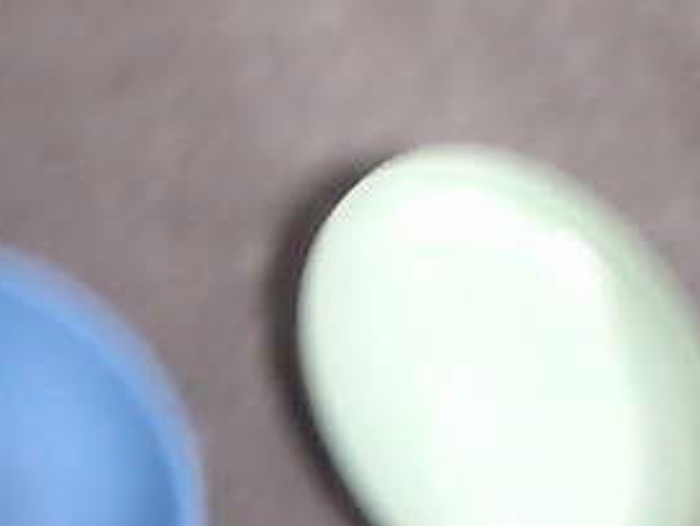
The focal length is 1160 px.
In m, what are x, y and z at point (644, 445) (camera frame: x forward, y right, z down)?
(0.478, 0.120, 0.075)

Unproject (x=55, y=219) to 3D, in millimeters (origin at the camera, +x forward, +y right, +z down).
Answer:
(392, -100, -15)

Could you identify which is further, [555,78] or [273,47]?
[555,78]

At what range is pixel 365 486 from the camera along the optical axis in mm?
386

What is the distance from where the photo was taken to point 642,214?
565 millimetres

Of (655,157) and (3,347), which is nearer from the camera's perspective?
(3,347)

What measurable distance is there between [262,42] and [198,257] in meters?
0.115

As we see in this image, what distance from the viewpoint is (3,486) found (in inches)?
13.04

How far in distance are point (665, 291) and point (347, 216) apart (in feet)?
0.500

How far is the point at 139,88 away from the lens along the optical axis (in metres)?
0.440

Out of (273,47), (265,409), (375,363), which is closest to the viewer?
(265,409)

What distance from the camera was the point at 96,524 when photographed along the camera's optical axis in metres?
0.322

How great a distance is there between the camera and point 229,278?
1.372ft

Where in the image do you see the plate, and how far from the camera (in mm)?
(521, 386), 459 mm

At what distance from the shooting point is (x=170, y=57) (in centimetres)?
45.5

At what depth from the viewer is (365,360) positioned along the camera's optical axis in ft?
1.389

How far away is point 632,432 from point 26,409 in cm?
25.7

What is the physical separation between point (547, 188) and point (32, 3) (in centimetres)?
21.9
